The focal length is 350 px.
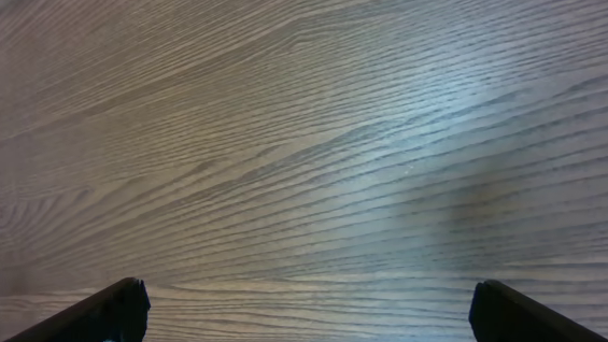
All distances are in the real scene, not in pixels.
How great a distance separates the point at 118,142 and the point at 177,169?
0.087 meters

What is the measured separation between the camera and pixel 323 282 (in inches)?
12.01

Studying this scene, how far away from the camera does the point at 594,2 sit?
0.220 meters

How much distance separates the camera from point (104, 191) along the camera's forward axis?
403 mm

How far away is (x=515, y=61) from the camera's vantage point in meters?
0.238

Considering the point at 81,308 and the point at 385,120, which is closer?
the point at 81,308

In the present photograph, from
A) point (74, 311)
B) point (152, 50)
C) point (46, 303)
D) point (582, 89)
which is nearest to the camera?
point (74, 311)

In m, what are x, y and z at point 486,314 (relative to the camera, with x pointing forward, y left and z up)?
(0.087, -0.046, -0.036)

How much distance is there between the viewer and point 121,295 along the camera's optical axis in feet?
0.273

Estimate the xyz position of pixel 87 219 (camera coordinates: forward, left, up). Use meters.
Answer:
(0.417, 0.258, -0.058)

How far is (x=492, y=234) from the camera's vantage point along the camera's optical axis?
25.1 centimetres

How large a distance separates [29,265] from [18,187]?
105 mm

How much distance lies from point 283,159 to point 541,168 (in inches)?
7.78

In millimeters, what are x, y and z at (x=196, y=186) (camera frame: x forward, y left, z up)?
(352, 108, -16)

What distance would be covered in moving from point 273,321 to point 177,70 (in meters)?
0.263

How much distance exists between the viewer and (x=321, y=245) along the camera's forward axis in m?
0.304

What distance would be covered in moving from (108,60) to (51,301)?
0.320 meters

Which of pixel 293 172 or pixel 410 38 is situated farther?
pixel 293 172

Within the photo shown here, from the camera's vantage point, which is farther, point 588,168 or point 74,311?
point 588,168

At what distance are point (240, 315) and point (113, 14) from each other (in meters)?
0.348

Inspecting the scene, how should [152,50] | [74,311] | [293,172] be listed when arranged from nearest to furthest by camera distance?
[74,311]
[293,172]
[152,50]

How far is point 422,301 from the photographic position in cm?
27.3

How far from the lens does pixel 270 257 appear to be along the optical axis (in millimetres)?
324
